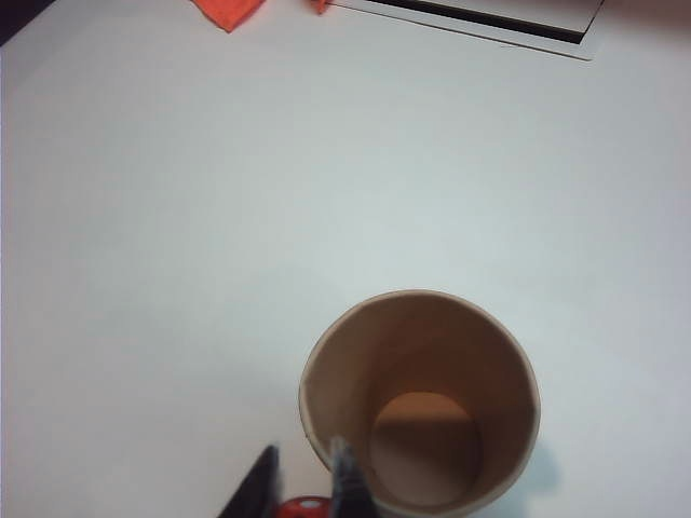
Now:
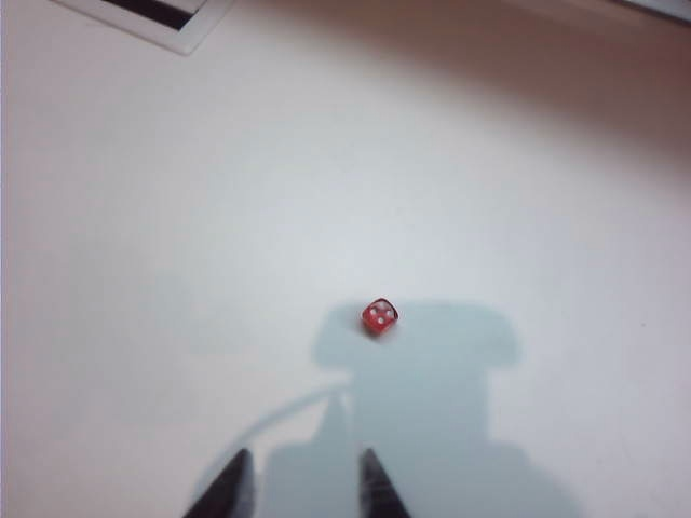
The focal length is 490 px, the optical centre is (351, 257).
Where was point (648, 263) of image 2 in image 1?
out of view
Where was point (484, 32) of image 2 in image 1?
out of view
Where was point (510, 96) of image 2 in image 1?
out of view
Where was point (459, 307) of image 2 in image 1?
out of view
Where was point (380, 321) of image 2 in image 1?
out of view
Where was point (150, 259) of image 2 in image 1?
[620, 195]
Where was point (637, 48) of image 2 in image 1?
out of view
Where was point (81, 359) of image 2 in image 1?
[595, 262]
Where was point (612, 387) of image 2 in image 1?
out of view
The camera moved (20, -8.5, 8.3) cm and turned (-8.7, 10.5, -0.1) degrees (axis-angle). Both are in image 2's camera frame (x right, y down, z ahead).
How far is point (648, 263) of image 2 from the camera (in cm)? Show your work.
Same point in image 1: out of view, so can't triangulate
Depth by eye: about 23.2 cm
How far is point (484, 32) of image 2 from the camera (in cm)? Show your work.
Same point in image 1: out of view, so can't triangulate
Depth by eye: about 29.0 cm
